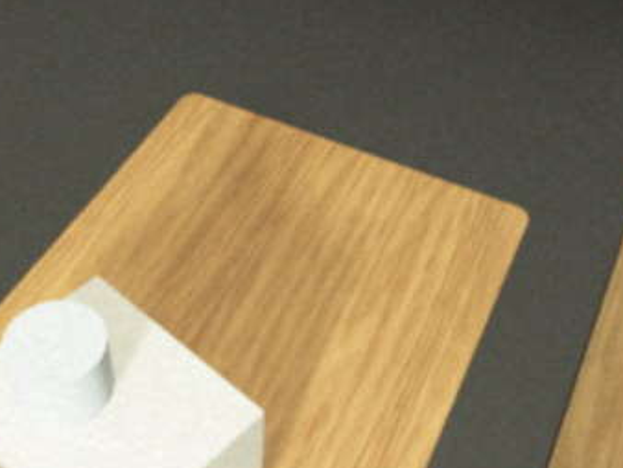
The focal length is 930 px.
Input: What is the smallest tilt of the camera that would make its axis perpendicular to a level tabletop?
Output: 42°
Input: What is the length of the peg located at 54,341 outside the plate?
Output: 1.1 in
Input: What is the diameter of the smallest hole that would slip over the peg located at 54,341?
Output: 1.4 in
